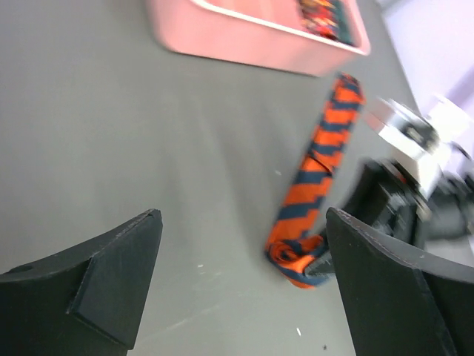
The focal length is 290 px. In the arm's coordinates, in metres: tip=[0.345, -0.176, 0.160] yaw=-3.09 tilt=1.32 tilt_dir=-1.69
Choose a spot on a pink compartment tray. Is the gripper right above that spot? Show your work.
Pink compartment tray: at (255, 33)
Going straight down, the gripper lands at: (155, 252)
Gap right in the image ≈ 0.059 m
Gap up in the image ≈ 0.233 m
Image right, in the arm's axes = (cos(yaw), sin(yaw)) = (cos(-3.09), sin(-3.09)) = (-0.999, -0.052)
Image up, in the arm's axes = (-sin(yaw), cos(yaw)) = (0.052, -0.999)
Move = gap right · image right + gap up · image up = 0.059 · (-0.999, -0.052) + 0.233 · (0.052, -0.999) = (-0.047, -0.236) m
New position = tip + move = (0.345, -0.176) + (-0.047, -0.236) = (0.298, -0.412) m
Distance to move = √((-0.047)² + (-0.236)²) = 0.241 m
Lined up (within 0.02 m)? 0.241 ≥ 0.02, so no
